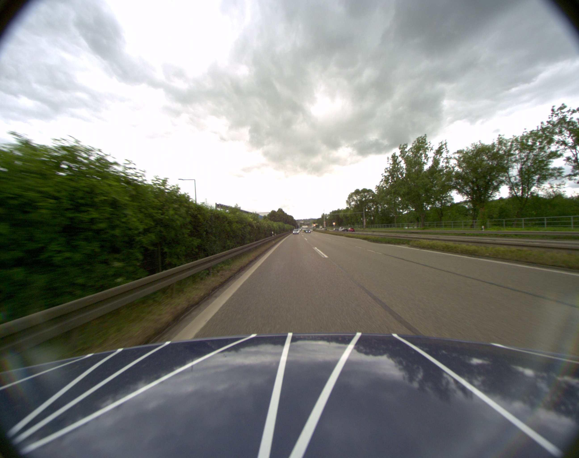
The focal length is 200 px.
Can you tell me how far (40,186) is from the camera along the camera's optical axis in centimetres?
271

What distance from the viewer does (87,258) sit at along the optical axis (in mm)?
3098

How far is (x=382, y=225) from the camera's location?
70.7 meters

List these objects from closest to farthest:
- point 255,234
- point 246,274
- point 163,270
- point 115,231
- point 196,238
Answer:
point 115,231, point 163,270, point 196,238, point 246,274, point 255,234

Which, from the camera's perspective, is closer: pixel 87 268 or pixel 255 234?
pixel 87 268

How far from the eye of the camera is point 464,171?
26067mm

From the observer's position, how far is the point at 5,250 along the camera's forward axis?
7.32 feet

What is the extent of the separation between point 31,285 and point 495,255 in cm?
1430

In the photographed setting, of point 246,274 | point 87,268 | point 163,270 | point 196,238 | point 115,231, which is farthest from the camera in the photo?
point 246,274

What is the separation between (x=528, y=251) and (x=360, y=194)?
213 feet

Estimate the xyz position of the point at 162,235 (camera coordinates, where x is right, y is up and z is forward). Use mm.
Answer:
(-3220, -104, 5126)

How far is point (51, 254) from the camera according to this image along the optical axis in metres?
2.75

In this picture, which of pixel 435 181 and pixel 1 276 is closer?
pixel 1 276

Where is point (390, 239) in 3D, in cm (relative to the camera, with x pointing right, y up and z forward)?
(971, -81, 1981)

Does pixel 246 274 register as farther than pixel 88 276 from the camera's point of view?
Yes

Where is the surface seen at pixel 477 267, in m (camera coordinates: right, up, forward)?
(7.35, -1.44, 8.01)

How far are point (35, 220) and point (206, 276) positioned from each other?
13.1 ft

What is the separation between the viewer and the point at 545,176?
26.4m

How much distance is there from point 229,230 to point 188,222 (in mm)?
4685

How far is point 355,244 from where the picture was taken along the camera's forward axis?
20041 millimetres

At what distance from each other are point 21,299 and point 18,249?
25.7 inches

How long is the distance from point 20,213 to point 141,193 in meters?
2.11

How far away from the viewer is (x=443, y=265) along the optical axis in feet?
28.7
